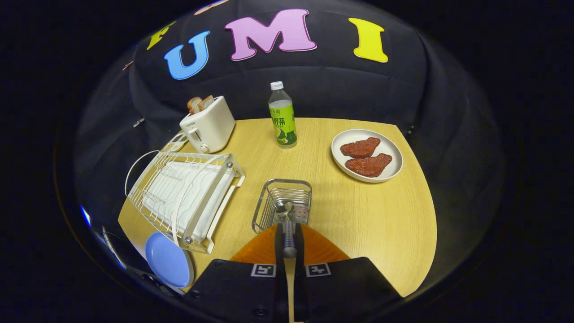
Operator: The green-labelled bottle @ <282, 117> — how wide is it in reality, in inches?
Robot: It measures about 2.3in.
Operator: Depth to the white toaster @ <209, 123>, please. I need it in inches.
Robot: I'd say 15.1in.
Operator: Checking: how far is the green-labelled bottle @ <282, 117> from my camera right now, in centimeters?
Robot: 35.3cm from the camera.
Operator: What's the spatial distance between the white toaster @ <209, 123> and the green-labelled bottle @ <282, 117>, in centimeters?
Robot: roughly 23.3cm
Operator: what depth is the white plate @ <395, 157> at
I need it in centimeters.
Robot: It's 33.9cm away.
